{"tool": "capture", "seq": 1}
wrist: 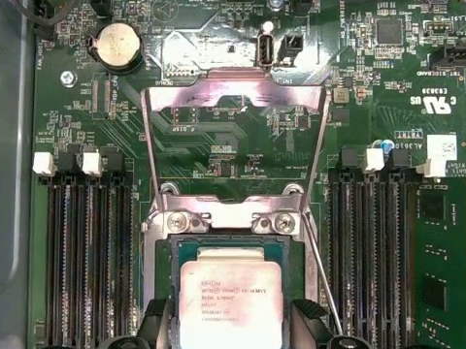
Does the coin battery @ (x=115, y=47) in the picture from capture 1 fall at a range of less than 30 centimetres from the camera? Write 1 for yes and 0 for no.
1

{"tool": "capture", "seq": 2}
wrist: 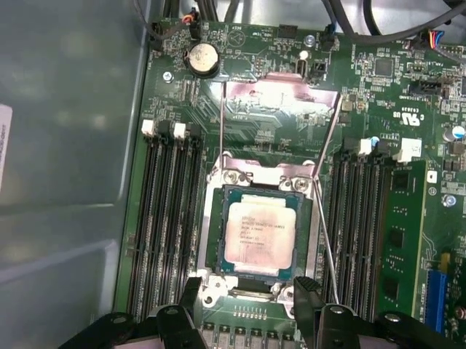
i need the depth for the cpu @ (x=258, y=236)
Approximately 18.2 centimetres.

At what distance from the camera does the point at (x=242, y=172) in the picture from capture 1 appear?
Approximately 17.3 centimetres.

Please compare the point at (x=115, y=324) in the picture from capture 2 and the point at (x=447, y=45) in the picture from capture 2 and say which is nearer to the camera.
The point at (x=115, y=324) in the picture from capture 2.

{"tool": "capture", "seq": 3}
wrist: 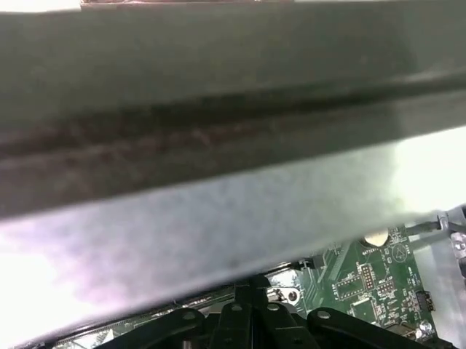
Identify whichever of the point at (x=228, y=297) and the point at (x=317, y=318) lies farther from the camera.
The point at (x=228, y=297).

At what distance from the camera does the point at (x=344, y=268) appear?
Approximately 18.4 centimetres.

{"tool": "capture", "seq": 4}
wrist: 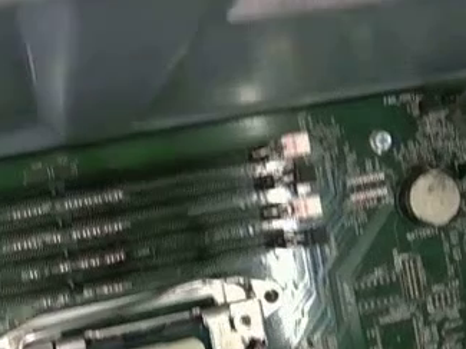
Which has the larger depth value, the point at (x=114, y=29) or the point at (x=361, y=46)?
The point at (x=361, y=46).

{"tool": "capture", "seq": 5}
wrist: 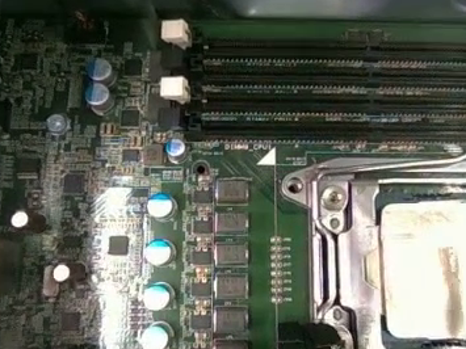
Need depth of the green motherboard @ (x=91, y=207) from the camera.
Approximately 18.0 centimetres.

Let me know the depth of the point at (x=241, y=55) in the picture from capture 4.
Approximately 12.3 centimetres.

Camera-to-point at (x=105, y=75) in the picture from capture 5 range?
Approximately 17.9 centimetres.

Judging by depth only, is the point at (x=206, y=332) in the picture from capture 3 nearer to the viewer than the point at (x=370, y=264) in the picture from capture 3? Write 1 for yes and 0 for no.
1

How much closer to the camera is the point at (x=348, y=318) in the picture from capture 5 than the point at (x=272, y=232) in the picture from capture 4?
3.2 centimetres.

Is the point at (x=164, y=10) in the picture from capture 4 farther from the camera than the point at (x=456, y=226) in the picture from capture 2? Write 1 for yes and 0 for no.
0

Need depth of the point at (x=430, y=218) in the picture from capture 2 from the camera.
Approximately 18.7 centimetres.

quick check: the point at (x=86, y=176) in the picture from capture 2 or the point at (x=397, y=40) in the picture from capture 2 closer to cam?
The point at (x=86, y=176) in the picture from capture 2.

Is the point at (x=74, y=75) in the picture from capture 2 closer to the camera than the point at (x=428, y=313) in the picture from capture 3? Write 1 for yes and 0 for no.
1

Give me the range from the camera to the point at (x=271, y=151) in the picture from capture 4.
Approximately 19.7 centimetres.

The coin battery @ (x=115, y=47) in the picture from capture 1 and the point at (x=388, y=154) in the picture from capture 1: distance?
Approximately 12.6 centimetres.

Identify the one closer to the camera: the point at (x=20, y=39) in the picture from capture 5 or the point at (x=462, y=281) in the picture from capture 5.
The point at (x=462, y=281) in the picture from capture 5.

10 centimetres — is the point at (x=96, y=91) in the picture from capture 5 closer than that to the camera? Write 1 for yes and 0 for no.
0

